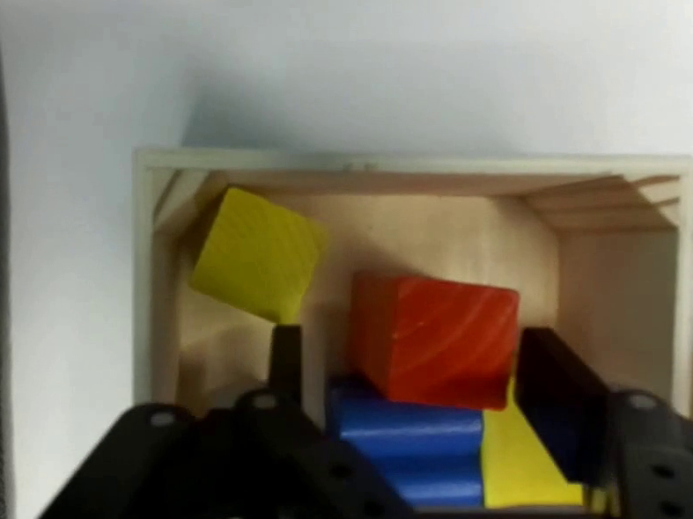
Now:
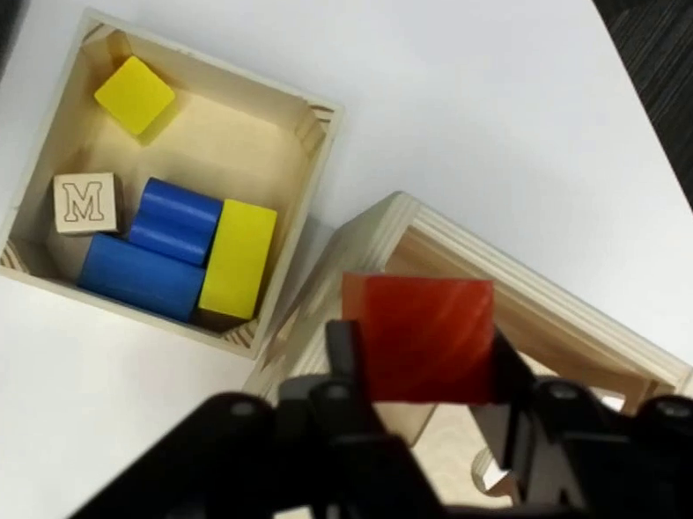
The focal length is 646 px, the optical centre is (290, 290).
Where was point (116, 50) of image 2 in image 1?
[206, 194]
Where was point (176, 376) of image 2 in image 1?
out of view
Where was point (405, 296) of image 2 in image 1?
moved
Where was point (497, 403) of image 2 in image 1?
on the gripper
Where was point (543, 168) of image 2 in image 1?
out of view
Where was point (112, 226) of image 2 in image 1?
hidden
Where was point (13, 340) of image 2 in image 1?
out of view
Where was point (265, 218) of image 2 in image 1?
hidden
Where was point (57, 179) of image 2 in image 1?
hidden
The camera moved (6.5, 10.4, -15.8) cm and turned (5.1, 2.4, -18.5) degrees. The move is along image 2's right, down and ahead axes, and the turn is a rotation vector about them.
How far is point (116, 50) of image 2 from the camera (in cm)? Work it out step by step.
Match in image 1: (206, 194)
Lens distortion: small
Corrected for the turn = (206, 194) rotated by (-5.1, -2.4, 18.5) degrees = (205, 225)
Disparity in y = 225 - 50 = 175 px
Pixels from centre = 225 - 290 = -65 px
Depth = (focal length * move down - pixels from centre * move ahead) / disparity = (646 * 10.4 - (-65) * (-15.8)) / 175 = (6718.4 - 1027) / 175 = 5691.4 / 175 = 32.5 cm
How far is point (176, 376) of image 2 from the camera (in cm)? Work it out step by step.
Match in image 1: out of view, so can't triangulate
Depth ≈ 36.7 cm
